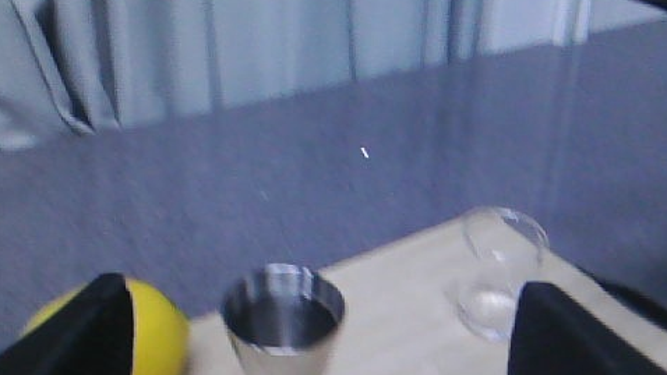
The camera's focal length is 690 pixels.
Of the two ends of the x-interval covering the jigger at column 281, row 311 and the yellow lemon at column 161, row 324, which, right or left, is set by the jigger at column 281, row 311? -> Right
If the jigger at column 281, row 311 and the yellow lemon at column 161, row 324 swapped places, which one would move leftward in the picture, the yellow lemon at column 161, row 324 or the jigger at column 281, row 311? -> The jigger
